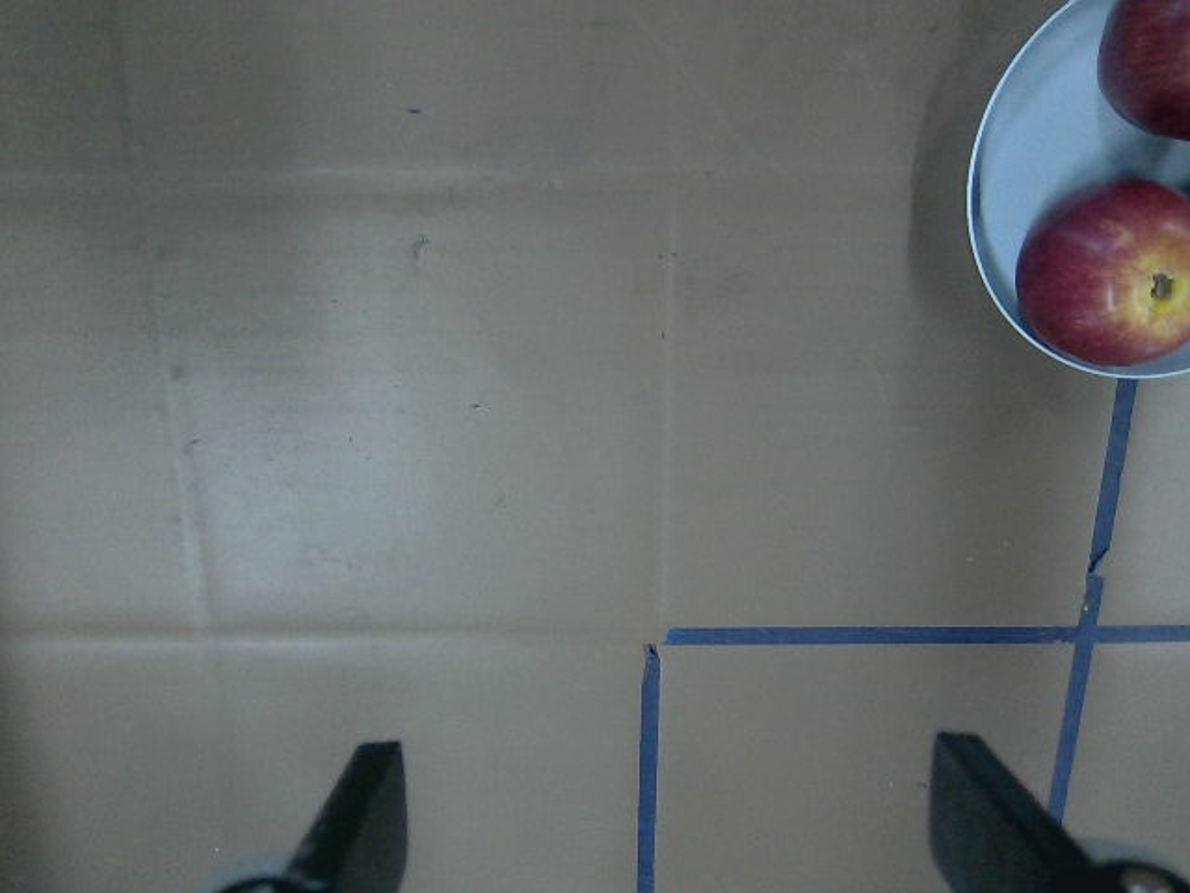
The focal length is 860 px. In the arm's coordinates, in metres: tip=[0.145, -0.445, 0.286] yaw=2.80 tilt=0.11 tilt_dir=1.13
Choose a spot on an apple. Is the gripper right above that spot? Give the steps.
Apple: pixel (1105, 255)
Spot straight below the gripper: (630, 448)
Gap right in the image ~ 0.193 m
Gap up in the image ~ 0.092 m
Image right, in the arm's axes = (cos(yaw), sin(yaw)) = (cos(2.80), sin(2.80)) = (-0.942, 0.335)
Image up, in the arm's axes = (-sin(yaw), cos(yaw)) = (-0.335, -0.942)
Move = gap right * image right + gap up * image up = 0.193 * (-0.942, 0.335) + 0.092 * (-0.335, -0.942) = (-0.213, -0.022) m
New position = tip + move = (0.145, -0.445) + (-0.213, -0.022) = (-0.068, -0.467) m
Distance to move = sqrt((-0.213)**2 + (-0.022)**2) = 0.214 m
Lined up (within 0.02 m)? 0.214 >= 0.02, so no
